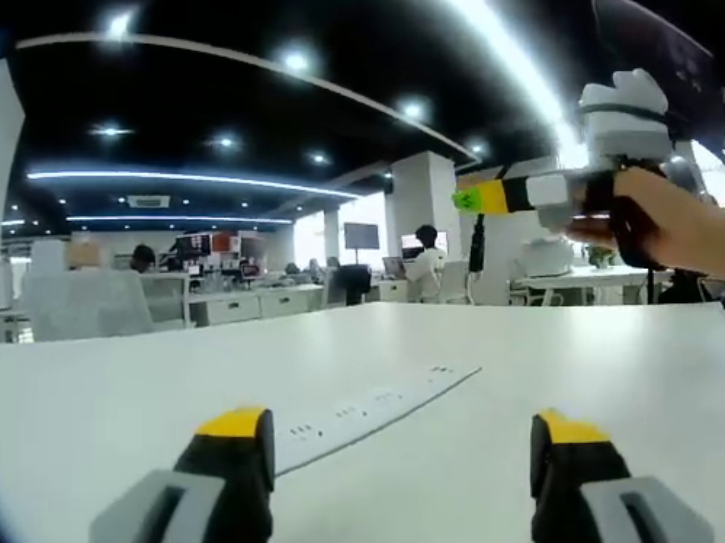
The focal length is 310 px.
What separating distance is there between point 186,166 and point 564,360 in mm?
5484

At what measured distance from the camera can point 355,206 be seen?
21.001 ft

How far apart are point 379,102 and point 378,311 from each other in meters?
3.200

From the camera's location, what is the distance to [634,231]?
16.6 cm

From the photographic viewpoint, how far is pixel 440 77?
2.727m

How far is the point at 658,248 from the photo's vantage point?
14.5 centimetres

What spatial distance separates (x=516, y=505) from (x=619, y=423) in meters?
0.111

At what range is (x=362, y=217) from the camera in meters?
6.364

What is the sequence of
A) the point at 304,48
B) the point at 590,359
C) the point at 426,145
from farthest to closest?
the point at 426,145 → the point at 304,48 → the point at 590,359

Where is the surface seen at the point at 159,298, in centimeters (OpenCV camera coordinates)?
(-127.2, 16.9, 160.1)

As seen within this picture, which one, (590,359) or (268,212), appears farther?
(268,212)

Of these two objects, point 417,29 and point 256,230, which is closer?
point 417,29

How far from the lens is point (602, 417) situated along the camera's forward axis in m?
0.155

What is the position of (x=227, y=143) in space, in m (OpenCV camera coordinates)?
(-1.998, -1.825, 3.866)

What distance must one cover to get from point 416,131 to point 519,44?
215.6 cm

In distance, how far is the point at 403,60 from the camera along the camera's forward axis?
2480 millimetres

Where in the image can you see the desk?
(722,388)

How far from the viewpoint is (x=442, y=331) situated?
0.543m

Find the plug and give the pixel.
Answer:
[477,246]
